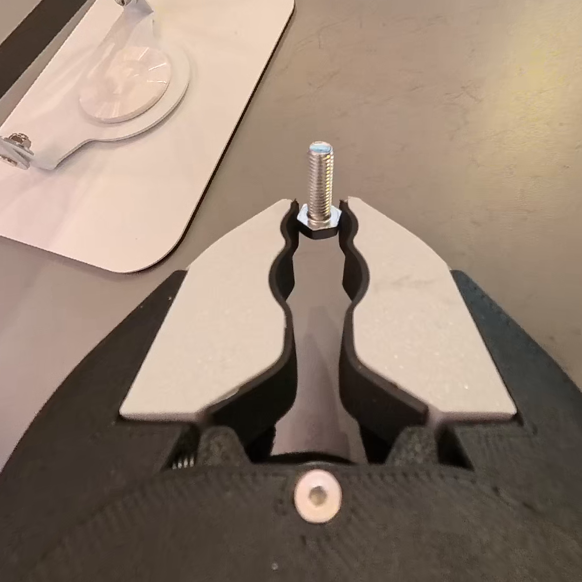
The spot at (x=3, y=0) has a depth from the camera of 315 millimeters.
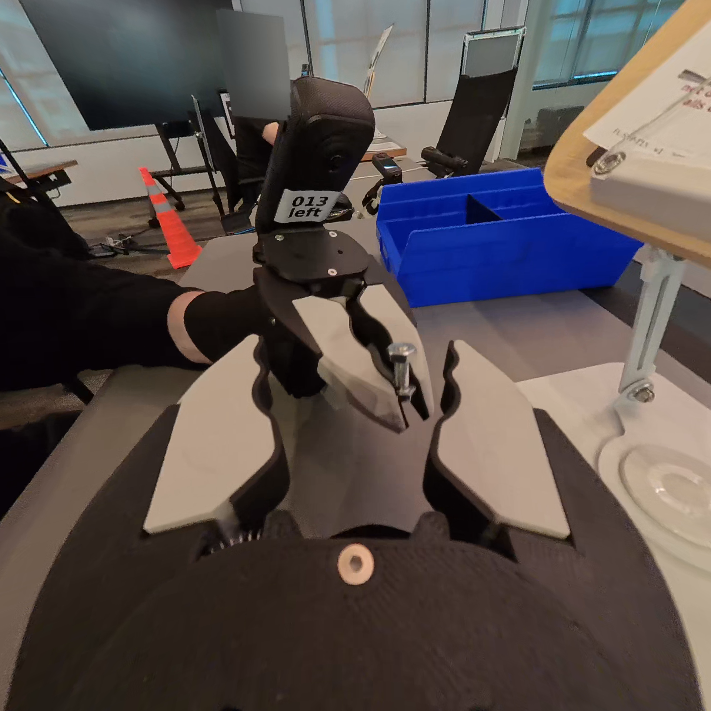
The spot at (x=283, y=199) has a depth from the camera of 176 millimeters.
